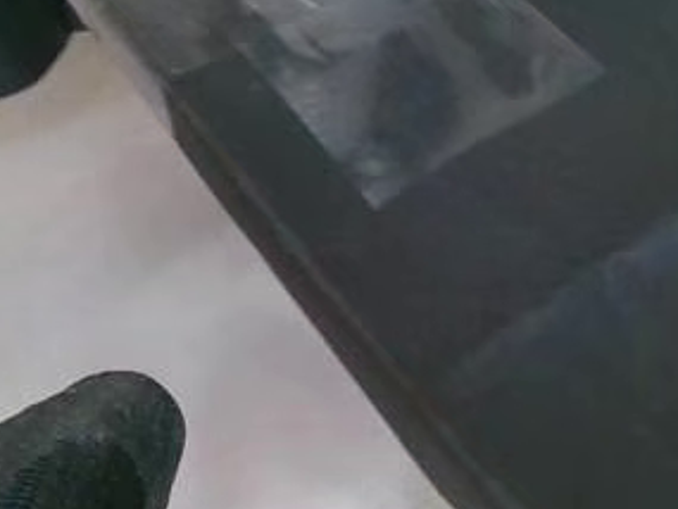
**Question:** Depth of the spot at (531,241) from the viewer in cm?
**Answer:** 22.0 cm

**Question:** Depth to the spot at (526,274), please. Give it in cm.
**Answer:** 21.6 cm

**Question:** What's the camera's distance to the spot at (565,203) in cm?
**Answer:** 22.5 cm

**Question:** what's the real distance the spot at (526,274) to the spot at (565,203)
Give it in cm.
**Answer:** 2.2 cm

